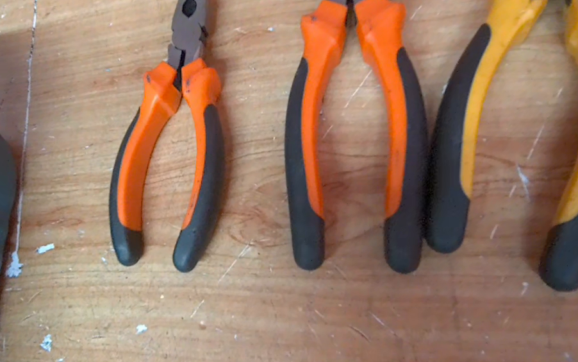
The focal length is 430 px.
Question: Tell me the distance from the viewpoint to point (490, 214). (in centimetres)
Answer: Maybe 17.7 cm.

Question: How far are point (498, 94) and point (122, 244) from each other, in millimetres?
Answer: approx 169 mm

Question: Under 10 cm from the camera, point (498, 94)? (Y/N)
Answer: N

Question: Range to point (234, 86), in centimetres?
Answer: About 21.3 cm from the camera.

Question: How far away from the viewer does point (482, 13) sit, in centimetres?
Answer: Around 20.2 cm.

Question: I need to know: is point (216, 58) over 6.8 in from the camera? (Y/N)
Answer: Y

